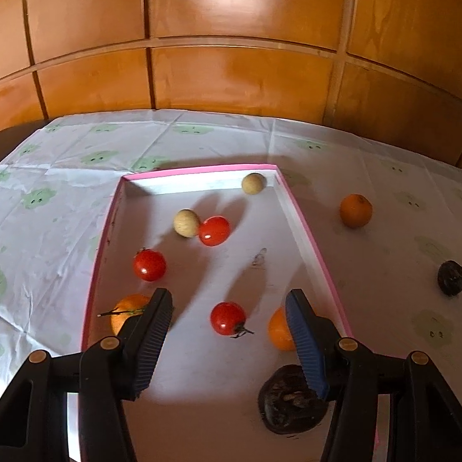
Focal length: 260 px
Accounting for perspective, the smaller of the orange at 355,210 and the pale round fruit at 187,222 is the pale round fruit.
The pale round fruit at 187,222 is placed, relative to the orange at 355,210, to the left in this shot.
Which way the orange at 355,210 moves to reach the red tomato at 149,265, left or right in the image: left.
